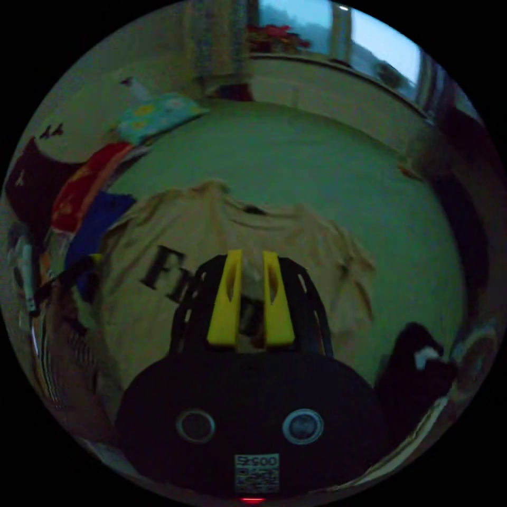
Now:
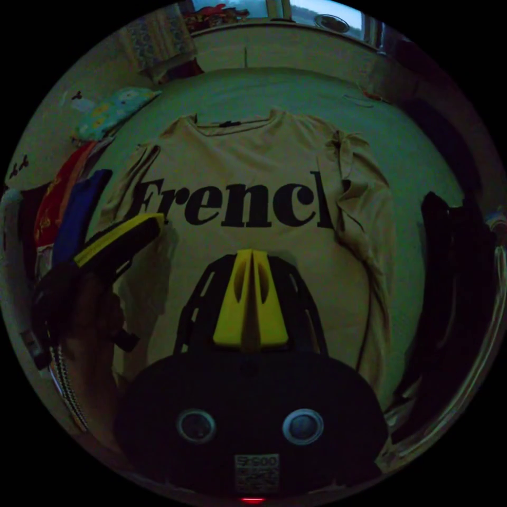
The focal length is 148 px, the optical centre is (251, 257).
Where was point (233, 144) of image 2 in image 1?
[250, 245]
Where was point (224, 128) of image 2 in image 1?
[248, 215]
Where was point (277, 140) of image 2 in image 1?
[291, 252]
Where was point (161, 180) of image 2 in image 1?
[179, 255]
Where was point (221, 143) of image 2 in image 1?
[240, 238]
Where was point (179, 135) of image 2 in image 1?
[205, 204]
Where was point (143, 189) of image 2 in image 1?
[162, 255]
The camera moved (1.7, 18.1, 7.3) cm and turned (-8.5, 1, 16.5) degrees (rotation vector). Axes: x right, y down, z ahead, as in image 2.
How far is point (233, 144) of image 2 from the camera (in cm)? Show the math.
Match in image 1: (250, 245)
Lens distortion: too large to triangulate
Estimated depth ≈ 28.9 cm
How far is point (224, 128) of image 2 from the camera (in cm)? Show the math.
Match in image 1: (248, 215)
Lens distortion: too large to triangulate
Estimated depth ≈ 30.5 cm
